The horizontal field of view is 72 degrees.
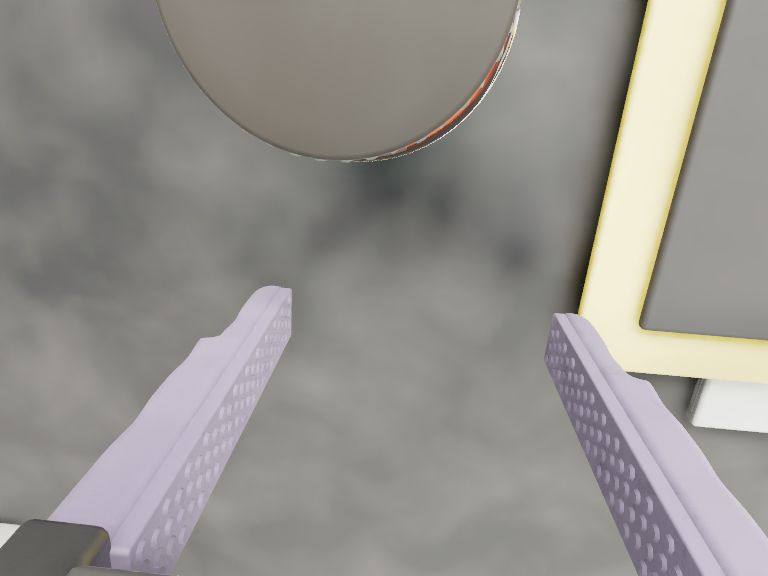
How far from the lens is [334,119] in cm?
8.8

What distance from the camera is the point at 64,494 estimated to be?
26.0 cm

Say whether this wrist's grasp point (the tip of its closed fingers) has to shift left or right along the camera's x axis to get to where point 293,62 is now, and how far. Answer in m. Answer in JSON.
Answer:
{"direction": "left", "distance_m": 0.026}

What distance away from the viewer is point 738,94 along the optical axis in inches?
6.15

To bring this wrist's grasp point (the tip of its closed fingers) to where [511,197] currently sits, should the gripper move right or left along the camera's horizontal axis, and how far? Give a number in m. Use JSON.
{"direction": "right", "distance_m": 0.035}

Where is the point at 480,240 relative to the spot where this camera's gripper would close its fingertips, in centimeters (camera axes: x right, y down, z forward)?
(2.5, -2.9, 2.9)

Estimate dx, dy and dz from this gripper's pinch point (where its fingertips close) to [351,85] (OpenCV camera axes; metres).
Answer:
(-0.016, -0.044, -0.082)

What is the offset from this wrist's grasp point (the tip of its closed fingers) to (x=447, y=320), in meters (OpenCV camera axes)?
(0.014, 0.002, 0.043)

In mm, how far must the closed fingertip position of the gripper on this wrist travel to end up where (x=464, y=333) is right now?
50

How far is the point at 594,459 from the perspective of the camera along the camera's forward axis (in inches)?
4.73

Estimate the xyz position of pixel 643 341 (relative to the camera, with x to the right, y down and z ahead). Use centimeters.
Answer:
(9.5, 2.0, 19.4)

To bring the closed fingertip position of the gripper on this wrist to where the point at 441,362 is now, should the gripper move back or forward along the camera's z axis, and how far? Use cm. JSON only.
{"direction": "forward", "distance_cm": 5.0}

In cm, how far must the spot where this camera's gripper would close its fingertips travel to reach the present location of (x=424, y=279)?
4.0

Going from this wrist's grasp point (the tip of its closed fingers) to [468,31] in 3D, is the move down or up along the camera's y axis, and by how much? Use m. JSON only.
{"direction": "up", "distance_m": 0.051}

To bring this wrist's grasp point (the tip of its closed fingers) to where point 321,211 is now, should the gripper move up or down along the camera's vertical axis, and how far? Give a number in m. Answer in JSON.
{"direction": "up", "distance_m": 0.040}

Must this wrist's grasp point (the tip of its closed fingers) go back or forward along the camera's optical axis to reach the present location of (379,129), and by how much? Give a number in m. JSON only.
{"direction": "back", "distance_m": 0.080}

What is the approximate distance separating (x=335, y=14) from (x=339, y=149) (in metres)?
0.020

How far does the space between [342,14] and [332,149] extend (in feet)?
0.067

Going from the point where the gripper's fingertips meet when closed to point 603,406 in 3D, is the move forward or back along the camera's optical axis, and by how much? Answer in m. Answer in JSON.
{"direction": "back", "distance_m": 0.050}

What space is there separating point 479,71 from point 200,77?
0.045 m
